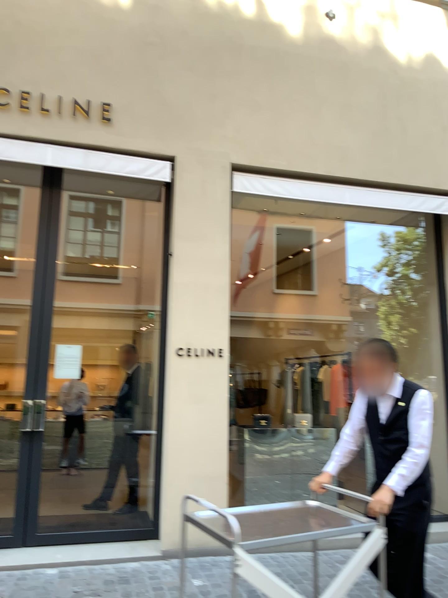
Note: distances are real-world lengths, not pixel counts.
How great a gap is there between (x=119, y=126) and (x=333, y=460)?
3554 mm

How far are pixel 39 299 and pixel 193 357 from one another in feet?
4.78

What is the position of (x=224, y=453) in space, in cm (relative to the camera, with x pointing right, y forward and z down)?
(-1, 438, 137)

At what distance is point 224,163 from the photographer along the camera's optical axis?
487cm

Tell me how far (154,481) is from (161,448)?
28cm

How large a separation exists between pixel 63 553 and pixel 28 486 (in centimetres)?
61

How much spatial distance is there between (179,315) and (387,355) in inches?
85.4

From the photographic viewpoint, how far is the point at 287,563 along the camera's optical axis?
3.93 meters

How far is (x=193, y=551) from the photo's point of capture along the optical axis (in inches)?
161

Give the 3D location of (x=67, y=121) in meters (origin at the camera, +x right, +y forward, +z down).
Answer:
(-1.47, 4.63, -1.64)

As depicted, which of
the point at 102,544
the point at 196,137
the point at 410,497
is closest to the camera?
the point at 410,497

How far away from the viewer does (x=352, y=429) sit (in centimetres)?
292

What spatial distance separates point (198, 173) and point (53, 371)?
2270 mm

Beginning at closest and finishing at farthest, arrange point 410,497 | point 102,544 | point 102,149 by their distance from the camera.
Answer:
1. point 410,497
2. point 102,544
3. point 102,149

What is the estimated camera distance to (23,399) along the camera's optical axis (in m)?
4.24

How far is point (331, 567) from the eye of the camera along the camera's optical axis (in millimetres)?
3844

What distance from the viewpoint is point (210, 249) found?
15.2 ft

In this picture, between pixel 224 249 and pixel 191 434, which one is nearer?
pixel 191 434

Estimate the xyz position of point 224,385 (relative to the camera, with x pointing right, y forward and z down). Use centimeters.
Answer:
(-1, 449, 80)

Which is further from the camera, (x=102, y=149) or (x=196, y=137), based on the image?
(x=196, y=137)

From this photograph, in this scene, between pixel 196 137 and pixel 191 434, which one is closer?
pixel 191 434

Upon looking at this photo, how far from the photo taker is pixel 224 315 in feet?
15.0

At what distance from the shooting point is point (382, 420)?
109 inches
